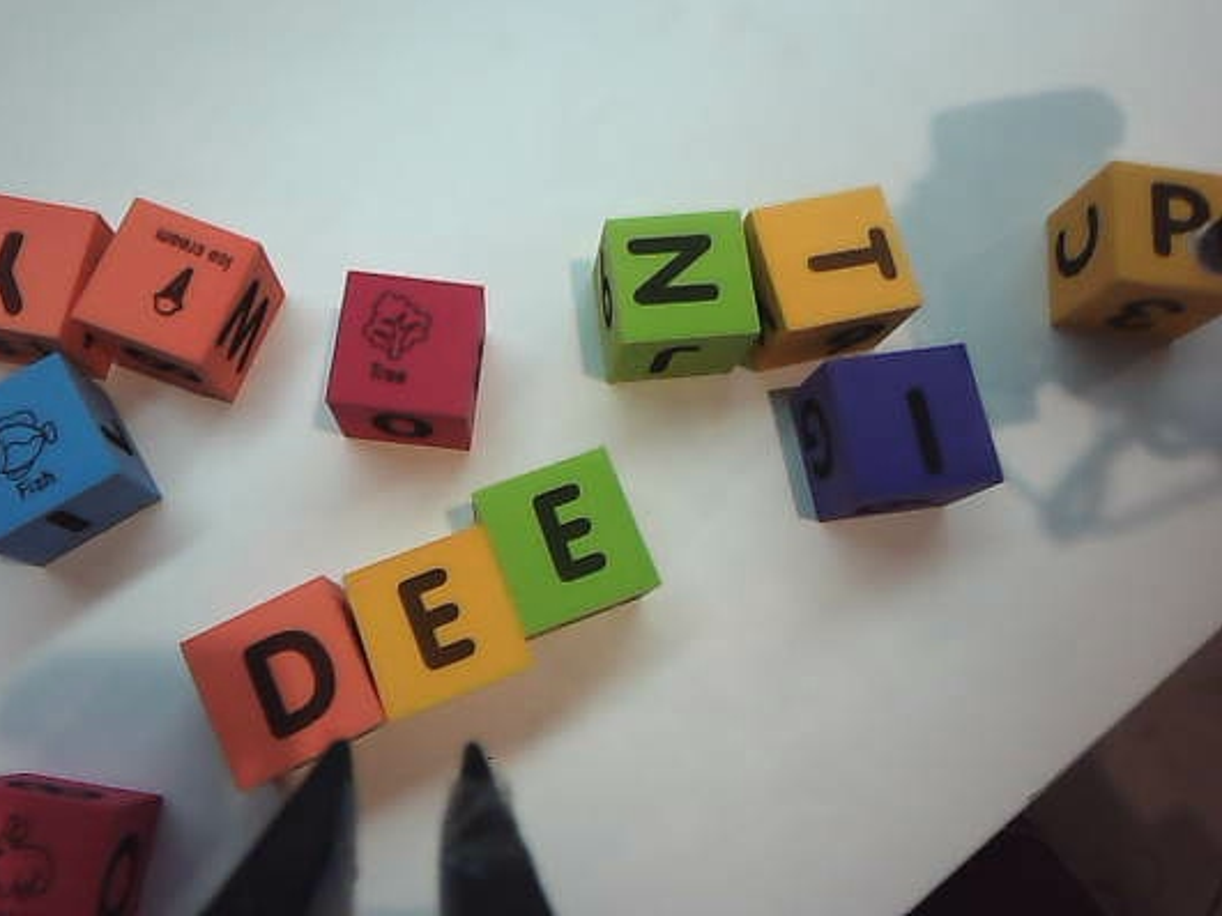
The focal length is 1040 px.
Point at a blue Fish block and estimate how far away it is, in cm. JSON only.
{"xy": [44, 468], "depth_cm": 35.4}
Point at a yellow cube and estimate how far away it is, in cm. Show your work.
Position in the image: (433, 606)
Edge pixels: (410, 550), (462, 693)
Span in pixels = √((462 - 410)² + (693 - 550)²) = 152 px
True span ≈ 4.9 cm
Distance from the camera = focal length × true span / span in pixels = 1040 × 4.9 / 152 = 33.5 cm
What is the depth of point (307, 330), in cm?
42.5
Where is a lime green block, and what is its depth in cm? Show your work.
Position in the image: (562, 525)
Edge pixels: (536, 470), (594, 610)
Span in pixels = √((594 - 536)² + (610 - 470)²) = 152 px
True span ≈ 5.0 cm
Distance from the camera = focal length × true span / span in pixels = 1040 × 5.0 / 152 = 34.2 cm
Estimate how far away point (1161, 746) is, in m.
1.09
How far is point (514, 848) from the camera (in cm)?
8.1
